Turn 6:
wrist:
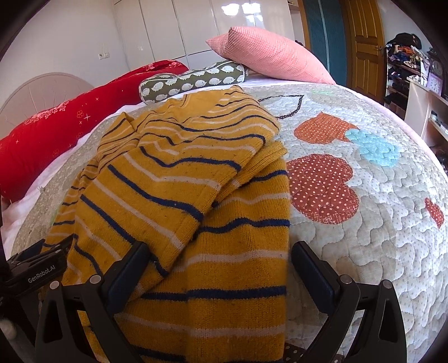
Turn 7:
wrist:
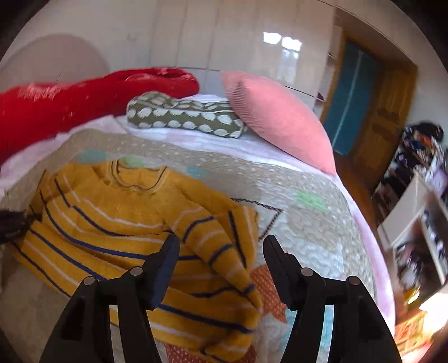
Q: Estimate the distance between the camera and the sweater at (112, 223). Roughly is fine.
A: 7 inches
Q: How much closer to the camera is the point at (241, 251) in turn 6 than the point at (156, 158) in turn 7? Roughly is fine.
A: 11 inches
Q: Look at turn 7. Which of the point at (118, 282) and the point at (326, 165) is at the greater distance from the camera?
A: the point at (326, 165)
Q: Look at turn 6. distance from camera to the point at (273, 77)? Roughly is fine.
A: 21 inches
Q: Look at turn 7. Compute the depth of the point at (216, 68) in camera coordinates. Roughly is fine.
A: 63 inches
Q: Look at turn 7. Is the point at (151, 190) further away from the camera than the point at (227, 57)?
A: nope
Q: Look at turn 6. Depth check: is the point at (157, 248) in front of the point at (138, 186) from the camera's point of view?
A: yep
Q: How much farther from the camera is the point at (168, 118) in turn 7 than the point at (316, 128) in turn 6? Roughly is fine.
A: 11 inches
